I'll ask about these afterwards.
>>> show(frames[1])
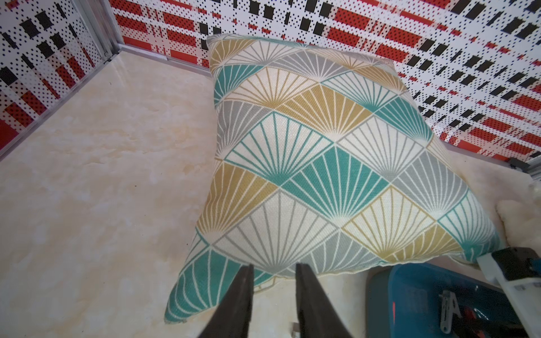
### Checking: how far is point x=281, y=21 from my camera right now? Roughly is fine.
16 inches.

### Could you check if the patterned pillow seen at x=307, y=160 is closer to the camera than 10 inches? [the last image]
Yes.

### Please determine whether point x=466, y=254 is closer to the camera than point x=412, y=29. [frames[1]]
Yes.

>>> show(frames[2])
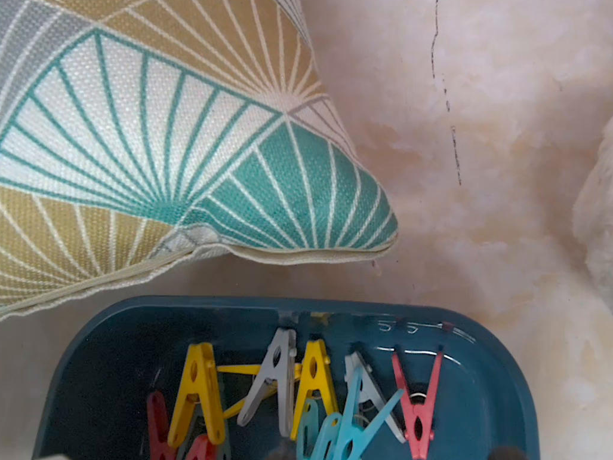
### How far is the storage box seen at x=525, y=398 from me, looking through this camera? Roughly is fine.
6 inches.

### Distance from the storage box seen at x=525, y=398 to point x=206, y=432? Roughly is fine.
8 inches.

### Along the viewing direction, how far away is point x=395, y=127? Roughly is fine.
12 inches.

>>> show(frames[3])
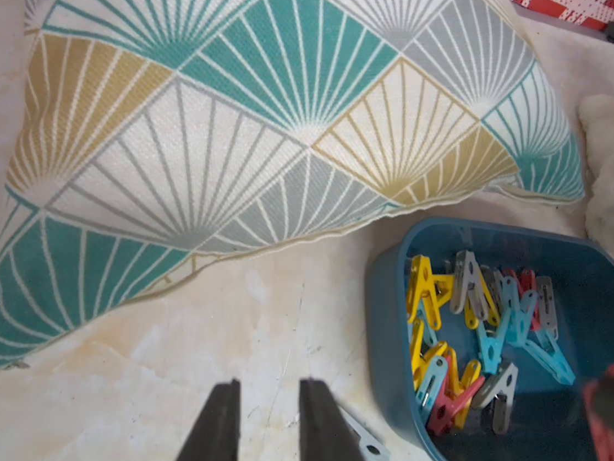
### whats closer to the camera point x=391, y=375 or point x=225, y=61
Point x=225, y=61.

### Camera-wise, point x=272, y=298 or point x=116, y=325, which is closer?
Point x=116, y=325.

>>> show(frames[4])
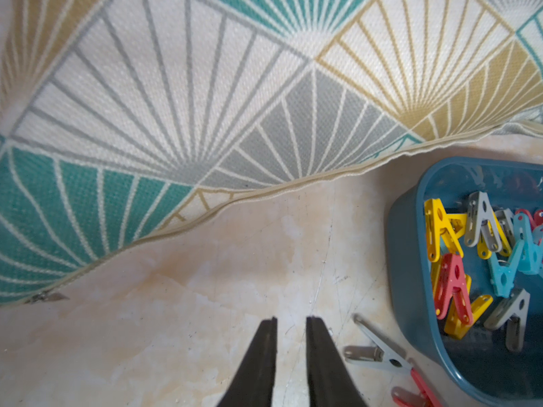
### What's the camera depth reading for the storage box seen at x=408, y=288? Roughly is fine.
7 inches.

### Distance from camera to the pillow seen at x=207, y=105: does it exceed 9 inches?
No.

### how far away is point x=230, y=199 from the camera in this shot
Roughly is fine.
5 inches.

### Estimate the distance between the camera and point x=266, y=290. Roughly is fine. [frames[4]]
8 inches.

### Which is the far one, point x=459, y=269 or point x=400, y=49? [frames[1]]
Point x=400, y=49.

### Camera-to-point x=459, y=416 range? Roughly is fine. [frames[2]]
9 inches.

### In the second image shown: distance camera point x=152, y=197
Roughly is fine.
7 inches.

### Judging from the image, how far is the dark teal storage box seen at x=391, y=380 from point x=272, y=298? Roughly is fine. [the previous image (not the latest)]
4 inches.

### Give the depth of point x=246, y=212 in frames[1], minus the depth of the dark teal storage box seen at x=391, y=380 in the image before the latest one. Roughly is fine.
-4 inches.

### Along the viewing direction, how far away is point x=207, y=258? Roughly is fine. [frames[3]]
8 inches.

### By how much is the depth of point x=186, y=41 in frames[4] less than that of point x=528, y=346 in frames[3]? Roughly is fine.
12 inches.

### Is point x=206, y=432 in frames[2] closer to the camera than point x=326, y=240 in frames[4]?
No.

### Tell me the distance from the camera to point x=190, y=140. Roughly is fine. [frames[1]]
14 inches.

